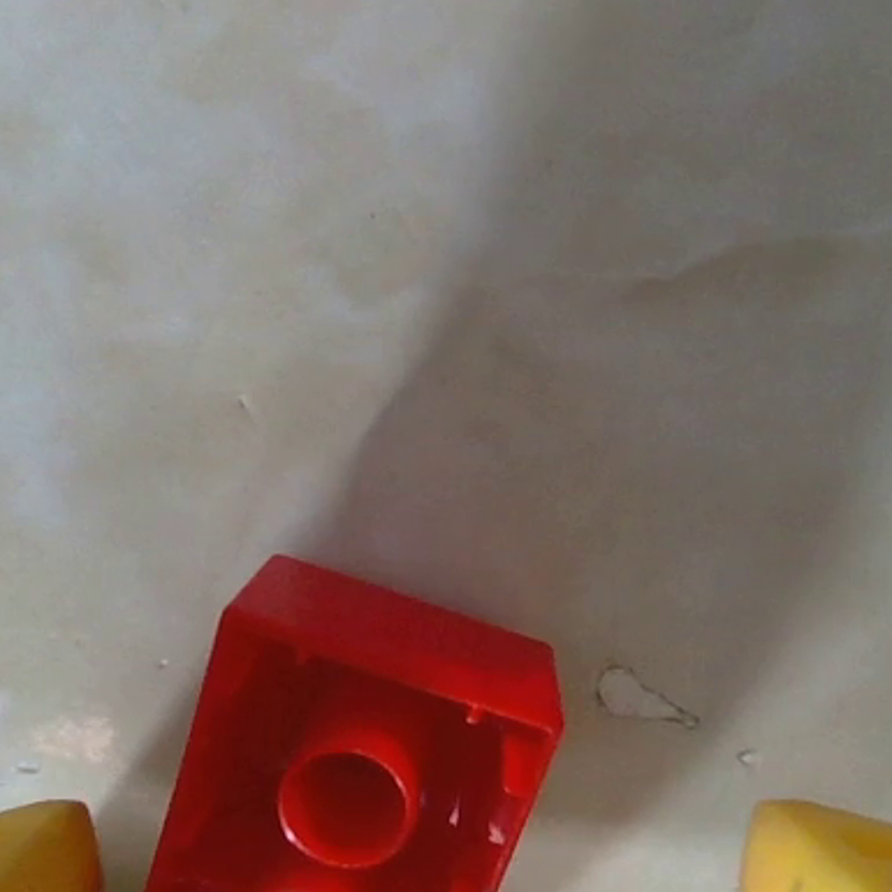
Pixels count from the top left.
* **sideways and up-down TCP shift to the red lego at pixel [378, 730]:** left 0.004 m / up 0.017 m
* **the red lego at pixel [378, 730] distance from lens:** 0.084 m
